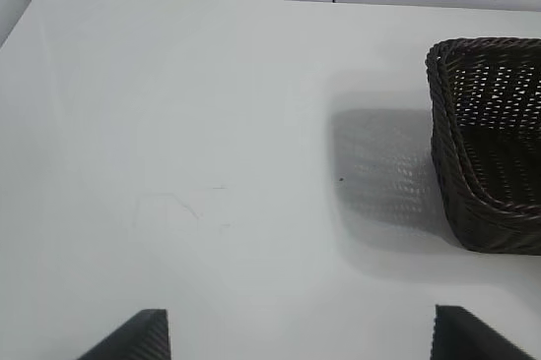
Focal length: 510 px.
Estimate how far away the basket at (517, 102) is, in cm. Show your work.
True span ≈ 18.6 cm
Edges: (520, 39), (520, 253)
Span in the image = 253 - 39 = 214 px
Distance from the camera = focal length · true span / span in the image = 510 · 18.6 / 214 = 44.3 cm
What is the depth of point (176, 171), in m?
0.47
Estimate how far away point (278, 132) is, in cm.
51.0
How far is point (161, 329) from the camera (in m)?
0.11
